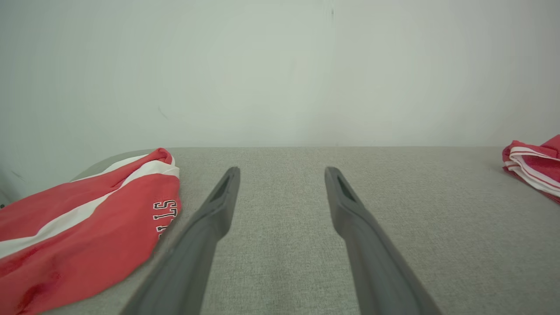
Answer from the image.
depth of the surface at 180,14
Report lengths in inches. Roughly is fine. 17 inches.
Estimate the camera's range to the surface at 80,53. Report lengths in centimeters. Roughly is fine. 43 centimeters.
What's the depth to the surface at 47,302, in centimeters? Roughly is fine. 15 centimeters.
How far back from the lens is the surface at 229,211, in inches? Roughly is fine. 3 inches.
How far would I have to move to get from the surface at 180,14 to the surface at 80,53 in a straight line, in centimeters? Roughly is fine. 23 centimeters.
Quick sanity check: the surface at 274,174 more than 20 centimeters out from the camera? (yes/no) Yes.
